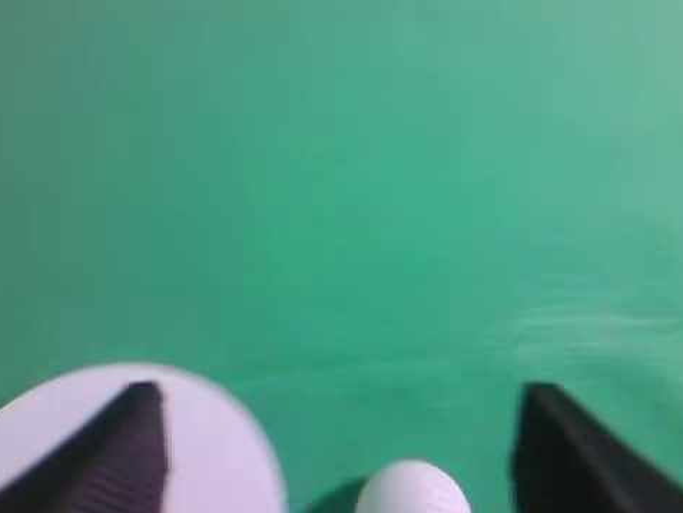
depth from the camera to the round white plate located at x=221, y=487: 24.9 cm
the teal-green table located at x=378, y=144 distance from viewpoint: 27.3 cm
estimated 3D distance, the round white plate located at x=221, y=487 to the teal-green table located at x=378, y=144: 13.9 cm
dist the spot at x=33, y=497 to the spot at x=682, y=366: 27.7 cm
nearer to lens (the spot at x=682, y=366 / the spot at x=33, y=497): the spot at x=33, y=497
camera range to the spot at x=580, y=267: 28.7 cm
